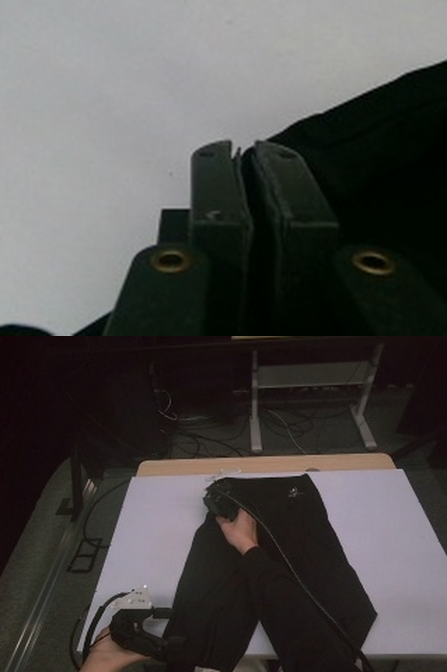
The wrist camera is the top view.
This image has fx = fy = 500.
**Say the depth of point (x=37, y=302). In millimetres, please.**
134

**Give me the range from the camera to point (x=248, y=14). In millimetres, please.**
198

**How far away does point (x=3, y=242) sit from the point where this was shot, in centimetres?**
14

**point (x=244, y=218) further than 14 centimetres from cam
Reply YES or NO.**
NO

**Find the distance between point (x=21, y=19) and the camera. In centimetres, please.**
20

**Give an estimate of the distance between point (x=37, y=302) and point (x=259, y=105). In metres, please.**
0.09

